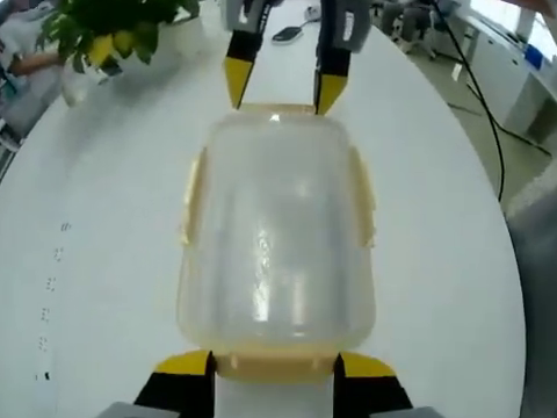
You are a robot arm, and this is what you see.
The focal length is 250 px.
Prompt: hey which is further back, the spot at pixel 276,369 or the spot at pixel 364,129
(a) the spot at pixel 276,369 (b) the spot at pixel 364,129
Response: b

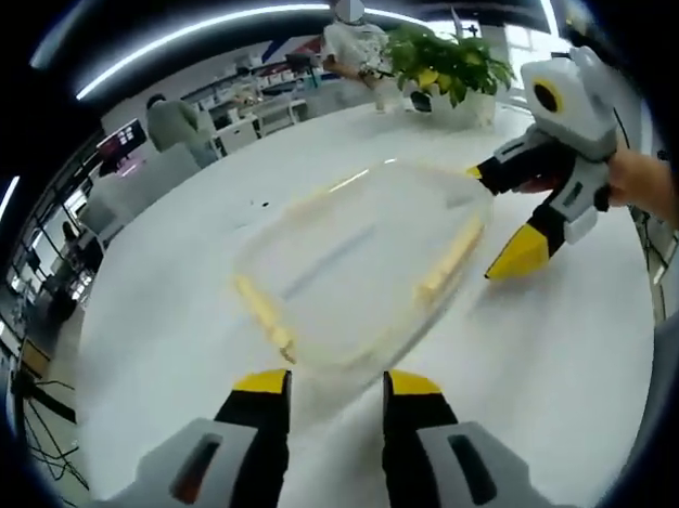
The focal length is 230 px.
Prompt: hey which is further back, the spot at pixel 271,205 or the spot at pixel 295,106
(a) the spot at pixel 295,106 (b) the spot at pixel 271,205
Response: a

